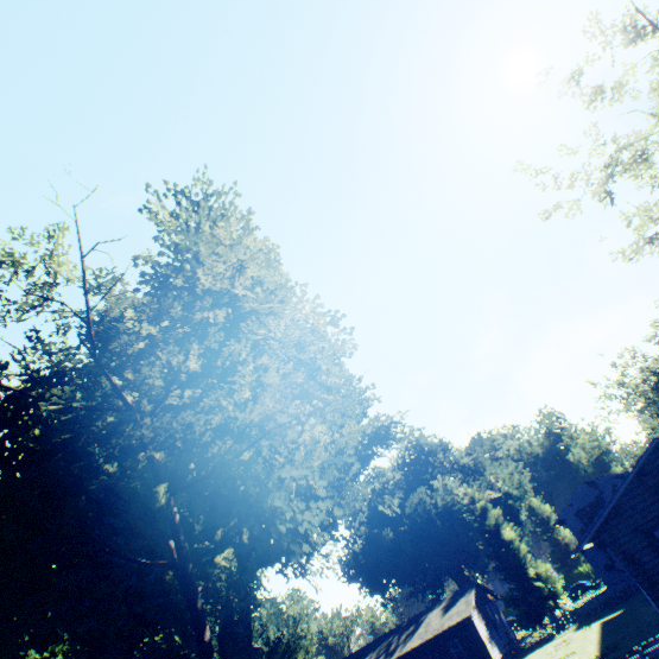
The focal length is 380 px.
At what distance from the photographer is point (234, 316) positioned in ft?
89.1

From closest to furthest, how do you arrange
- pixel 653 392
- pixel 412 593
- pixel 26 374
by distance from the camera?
pixel 26 374 → pixel 412 593 → pixel 653 392

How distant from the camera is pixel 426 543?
1932 inches

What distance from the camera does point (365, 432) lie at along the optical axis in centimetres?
4255

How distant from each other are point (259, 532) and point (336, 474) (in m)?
7.37

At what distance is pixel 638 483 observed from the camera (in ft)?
61.1

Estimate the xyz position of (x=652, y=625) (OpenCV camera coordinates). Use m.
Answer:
(18.09, 16.57, 20.43)

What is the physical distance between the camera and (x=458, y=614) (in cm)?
3354

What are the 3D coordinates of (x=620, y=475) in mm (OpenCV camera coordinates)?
(35157, 17691, 44434)

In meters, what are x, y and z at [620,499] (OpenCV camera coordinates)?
(14.85, 8.68, 18.75)

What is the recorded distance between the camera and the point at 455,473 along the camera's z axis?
6103cm

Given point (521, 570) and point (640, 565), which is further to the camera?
point (521, 570)

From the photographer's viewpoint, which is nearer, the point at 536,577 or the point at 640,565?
the point at 640,565

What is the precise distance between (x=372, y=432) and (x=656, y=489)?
2648 centimetres

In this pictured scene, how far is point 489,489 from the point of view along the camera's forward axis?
59.8 metres

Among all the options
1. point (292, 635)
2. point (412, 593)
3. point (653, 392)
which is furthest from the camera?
point (653, 392)

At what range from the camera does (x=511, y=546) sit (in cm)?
4148

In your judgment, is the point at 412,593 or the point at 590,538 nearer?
the point at 590,538

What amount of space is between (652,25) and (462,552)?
53.0 meters

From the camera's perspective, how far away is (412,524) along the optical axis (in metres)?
50.1

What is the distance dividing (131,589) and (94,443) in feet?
39.8

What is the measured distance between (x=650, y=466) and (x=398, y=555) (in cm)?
3963

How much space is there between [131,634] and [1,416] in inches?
786
